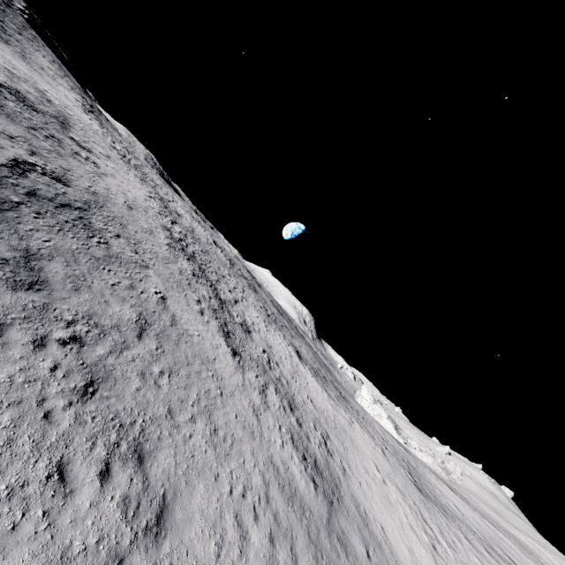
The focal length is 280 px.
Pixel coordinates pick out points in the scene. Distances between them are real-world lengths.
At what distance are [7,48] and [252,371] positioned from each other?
51.1 meters

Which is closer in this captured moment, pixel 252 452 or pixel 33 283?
pixel 33 283

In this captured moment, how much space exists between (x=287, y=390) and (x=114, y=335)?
15.1 m

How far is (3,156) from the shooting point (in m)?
13.5

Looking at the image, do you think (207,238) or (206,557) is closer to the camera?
(206,557)

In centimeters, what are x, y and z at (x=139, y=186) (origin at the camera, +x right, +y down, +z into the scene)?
(-1815, -1212, 3575)

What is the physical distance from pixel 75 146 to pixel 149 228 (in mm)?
9735

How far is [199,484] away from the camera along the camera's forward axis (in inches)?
362

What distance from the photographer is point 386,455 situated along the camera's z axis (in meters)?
31.2

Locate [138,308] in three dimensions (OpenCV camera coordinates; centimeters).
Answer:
(-702, 127, 1374)

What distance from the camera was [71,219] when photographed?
14.6 metres

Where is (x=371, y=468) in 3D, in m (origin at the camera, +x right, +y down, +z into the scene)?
(7.49, 15.69, 23.86)

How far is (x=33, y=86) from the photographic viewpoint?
31.5 metres

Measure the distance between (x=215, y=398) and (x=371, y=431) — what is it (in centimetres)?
3049

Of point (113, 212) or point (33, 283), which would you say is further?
point (113, 212)

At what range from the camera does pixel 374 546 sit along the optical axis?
14.9 meters

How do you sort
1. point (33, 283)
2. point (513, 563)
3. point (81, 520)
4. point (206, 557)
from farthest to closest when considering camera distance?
point (513, 563)
point (33, 283)
point (206, 557)
point (81, 520)

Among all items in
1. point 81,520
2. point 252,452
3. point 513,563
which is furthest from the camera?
point 513,563

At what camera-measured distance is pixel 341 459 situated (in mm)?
20312

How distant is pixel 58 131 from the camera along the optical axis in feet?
79.4

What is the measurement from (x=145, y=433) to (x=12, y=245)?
804 cm

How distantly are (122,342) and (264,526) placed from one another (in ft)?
28.1

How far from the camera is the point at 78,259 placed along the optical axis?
497 inches
